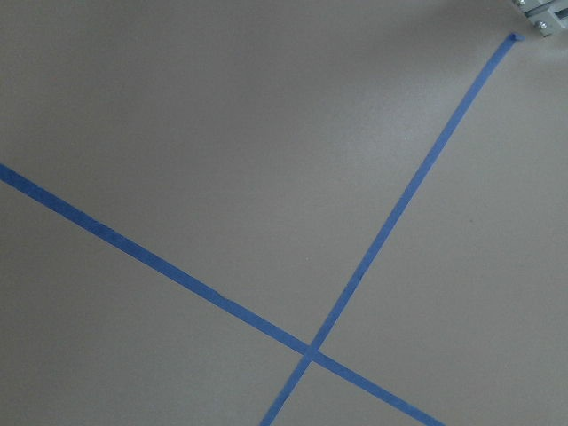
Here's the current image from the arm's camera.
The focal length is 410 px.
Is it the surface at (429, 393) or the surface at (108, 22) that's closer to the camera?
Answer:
the surface at (108, 22)
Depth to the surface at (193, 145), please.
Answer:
about 32.0 centimeters
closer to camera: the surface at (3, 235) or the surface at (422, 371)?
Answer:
the surface at (3, 235)
